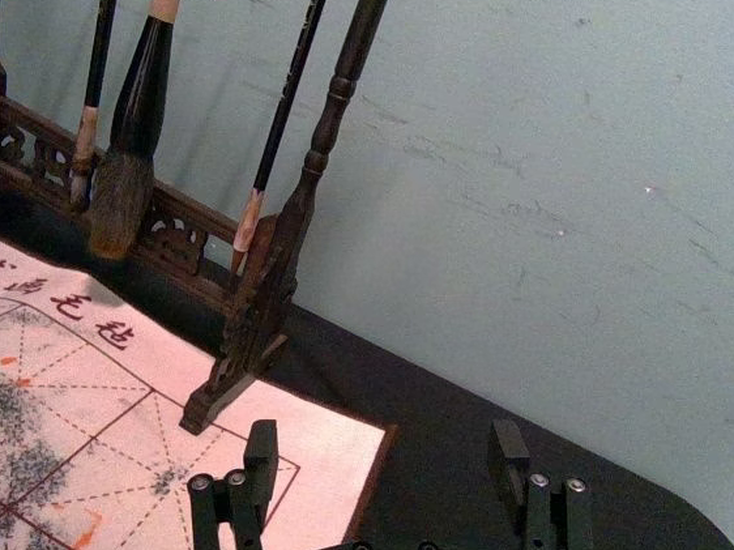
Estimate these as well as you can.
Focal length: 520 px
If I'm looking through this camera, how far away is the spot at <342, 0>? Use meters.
0.368
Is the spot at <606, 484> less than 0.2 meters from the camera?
no
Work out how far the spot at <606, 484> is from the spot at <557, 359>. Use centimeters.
9.6
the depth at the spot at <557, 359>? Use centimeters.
40.2
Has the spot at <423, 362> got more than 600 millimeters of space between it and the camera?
no
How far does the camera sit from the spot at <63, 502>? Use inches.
9.1
